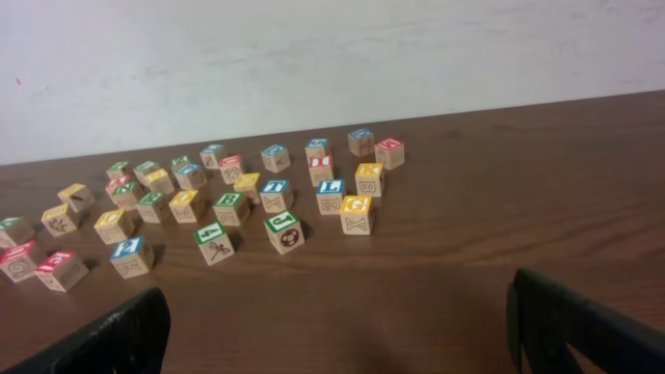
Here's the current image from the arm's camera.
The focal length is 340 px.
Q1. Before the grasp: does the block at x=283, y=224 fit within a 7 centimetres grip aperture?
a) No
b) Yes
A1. b) Yes

